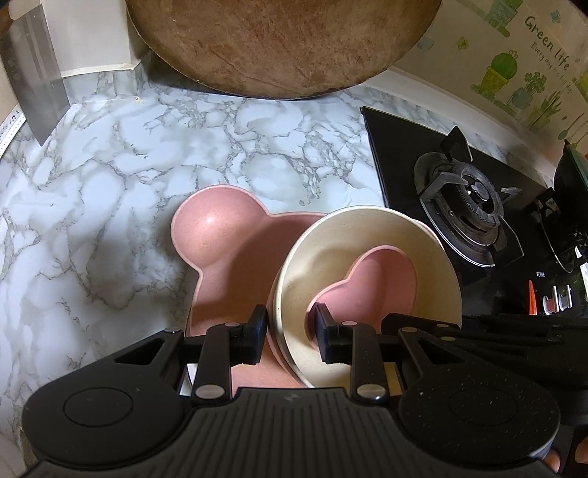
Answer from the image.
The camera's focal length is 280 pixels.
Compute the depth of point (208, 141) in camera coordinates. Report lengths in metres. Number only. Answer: 0.310
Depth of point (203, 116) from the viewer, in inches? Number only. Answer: 12.9
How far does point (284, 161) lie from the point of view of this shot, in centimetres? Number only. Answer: 32.2
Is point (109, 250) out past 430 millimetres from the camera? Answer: no
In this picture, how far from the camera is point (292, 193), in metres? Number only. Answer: 0.303
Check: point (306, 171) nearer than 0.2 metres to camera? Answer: no
